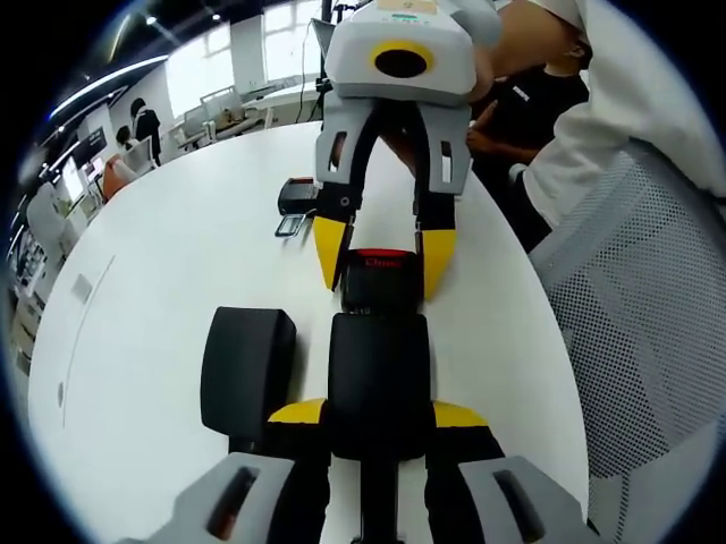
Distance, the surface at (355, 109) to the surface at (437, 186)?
around 73 millimetres
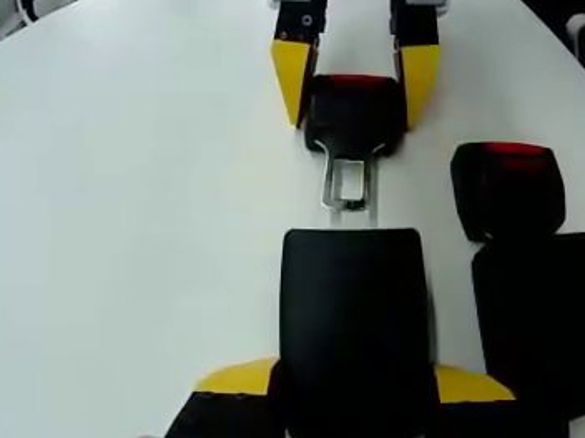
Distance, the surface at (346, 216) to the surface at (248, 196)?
around 51 millimetres
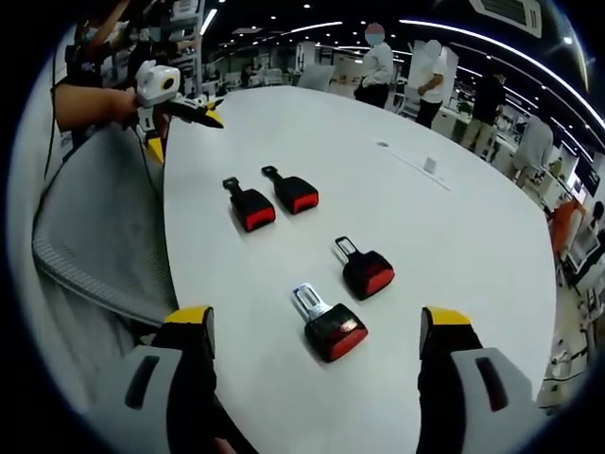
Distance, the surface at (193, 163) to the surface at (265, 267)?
around 378 millimetres
